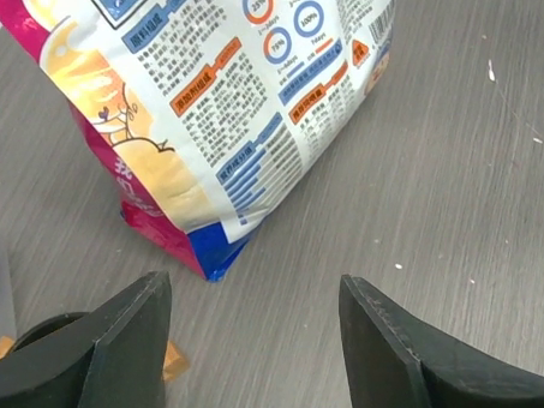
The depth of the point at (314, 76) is 39 cm.
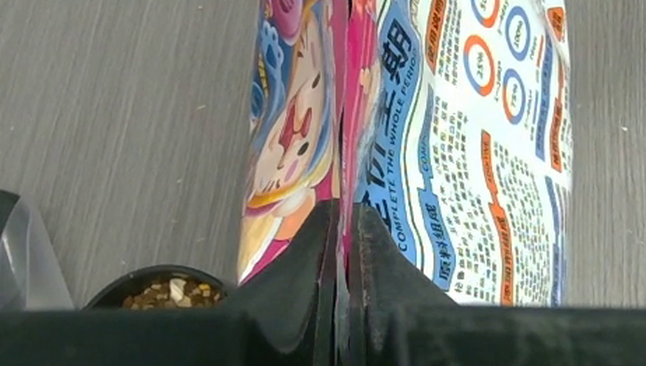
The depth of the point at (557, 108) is 29 cm.
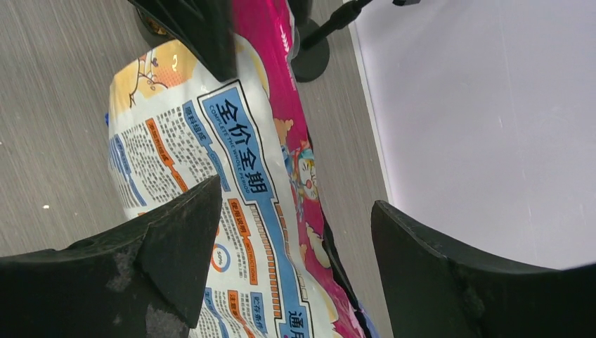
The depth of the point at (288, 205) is 19 cm.
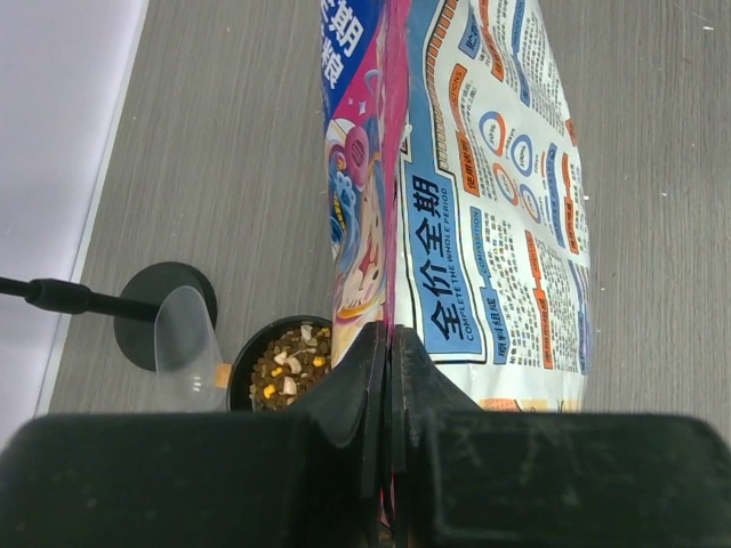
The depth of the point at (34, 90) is 52 cm.
